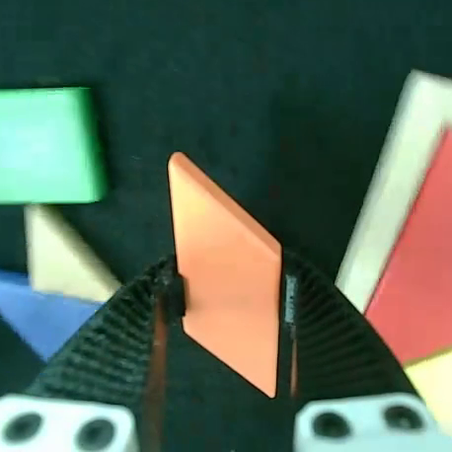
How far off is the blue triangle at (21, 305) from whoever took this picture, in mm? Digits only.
175
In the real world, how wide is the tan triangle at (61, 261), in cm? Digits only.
4
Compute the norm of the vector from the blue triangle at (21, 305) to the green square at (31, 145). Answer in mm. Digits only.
67
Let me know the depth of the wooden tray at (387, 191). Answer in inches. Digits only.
6
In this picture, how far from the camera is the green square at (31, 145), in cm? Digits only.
15
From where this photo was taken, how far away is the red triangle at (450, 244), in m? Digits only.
0.15
